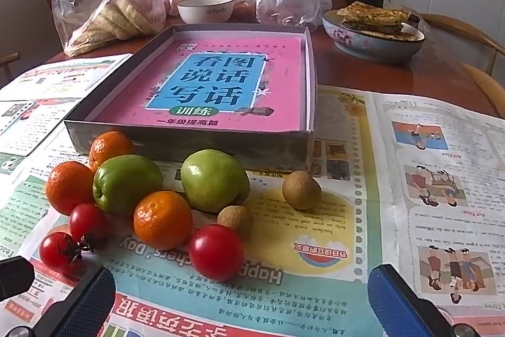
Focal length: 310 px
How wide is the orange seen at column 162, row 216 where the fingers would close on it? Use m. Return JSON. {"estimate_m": 0.037}
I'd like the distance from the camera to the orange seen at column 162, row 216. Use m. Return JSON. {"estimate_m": 0.177}
